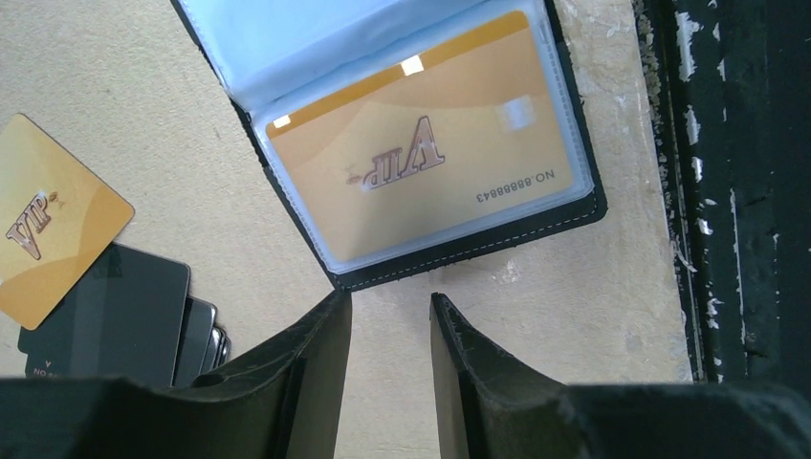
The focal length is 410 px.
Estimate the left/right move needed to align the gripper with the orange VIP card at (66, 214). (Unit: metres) left 0.134
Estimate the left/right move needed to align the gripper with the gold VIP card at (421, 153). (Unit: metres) right 0.011
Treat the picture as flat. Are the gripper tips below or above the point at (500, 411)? above
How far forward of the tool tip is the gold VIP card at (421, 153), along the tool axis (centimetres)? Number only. 2.4
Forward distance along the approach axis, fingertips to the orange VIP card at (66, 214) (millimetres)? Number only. 37
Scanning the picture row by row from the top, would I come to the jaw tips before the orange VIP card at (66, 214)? no
